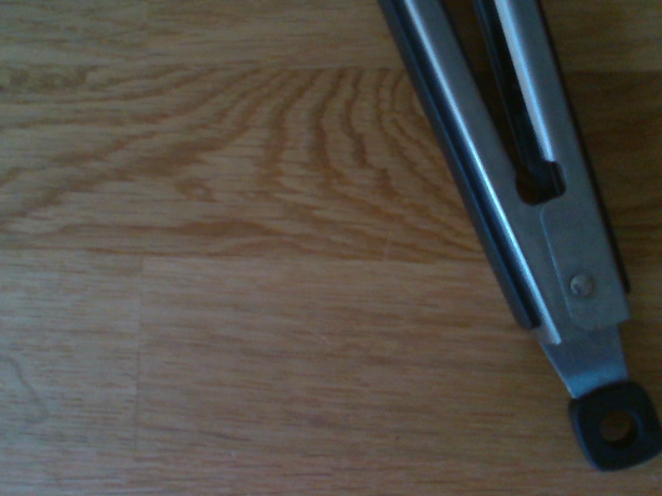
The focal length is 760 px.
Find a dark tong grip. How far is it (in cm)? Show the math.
Pixel: (641, 442)
Edges: (601, 387), (632, 465)
Apparent size = √((632 - 601)² + (465 - 387)²) = 84 px
Physical size ≈ 2.1 cm
Distance = focal length · physical size / apparent size = 760 · 2.1 / 84 = 19.0 cm
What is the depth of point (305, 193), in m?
0.206
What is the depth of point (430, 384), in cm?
20.4
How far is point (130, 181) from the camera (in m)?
0.207
